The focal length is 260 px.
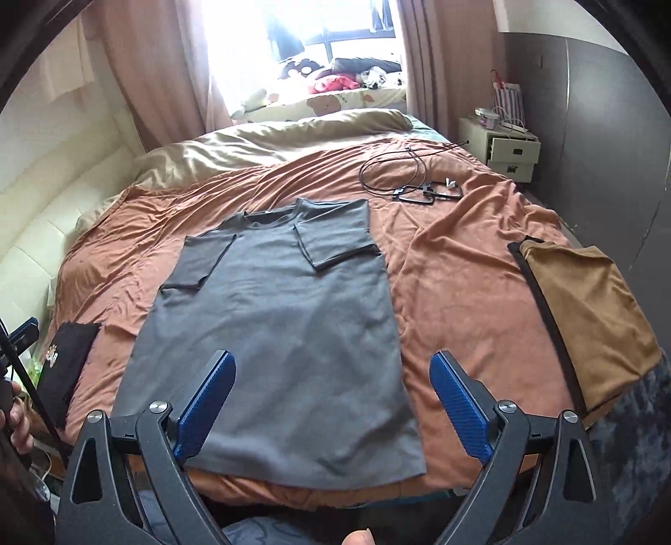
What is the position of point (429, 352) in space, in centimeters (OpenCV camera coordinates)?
(13.4, 10.4, 35.6)

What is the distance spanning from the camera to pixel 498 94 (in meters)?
1.165

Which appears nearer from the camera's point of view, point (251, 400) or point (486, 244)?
point (251, 400)

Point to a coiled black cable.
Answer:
[411,176]

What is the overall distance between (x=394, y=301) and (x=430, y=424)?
0.210 m

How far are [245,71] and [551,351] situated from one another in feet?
7.083

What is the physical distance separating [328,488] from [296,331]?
0.245m

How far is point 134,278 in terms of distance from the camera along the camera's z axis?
643mm

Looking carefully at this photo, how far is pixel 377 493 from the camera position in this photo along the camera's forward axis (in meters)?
0.238

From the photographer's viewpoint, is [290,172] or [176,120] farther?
[176,120]

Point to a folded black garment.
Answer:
(62, 365)

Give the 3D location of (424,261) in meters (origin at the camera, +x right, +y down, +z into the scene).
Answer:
(0.168, -0.035, 0.483)

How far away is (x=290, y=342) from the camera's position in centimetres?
40.1

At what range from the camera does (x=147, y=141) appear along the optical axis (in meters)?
1.380

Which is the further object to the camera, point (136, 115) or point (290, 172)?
point (136, 115)

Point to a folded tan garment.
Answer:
(587, 310)

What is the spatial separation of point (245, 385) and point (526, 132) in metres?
1.885

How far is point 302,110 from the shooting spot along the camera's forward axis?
57.58 inches

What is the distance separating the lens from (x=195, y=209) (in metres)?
0.853

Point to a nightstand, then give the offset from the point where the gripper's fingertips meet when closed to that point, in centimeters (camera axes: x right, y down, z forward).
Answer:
(507, 147), offset (99.0, -80.4, 102.2)

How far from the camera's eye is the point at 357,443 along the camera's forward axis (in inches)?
10.93
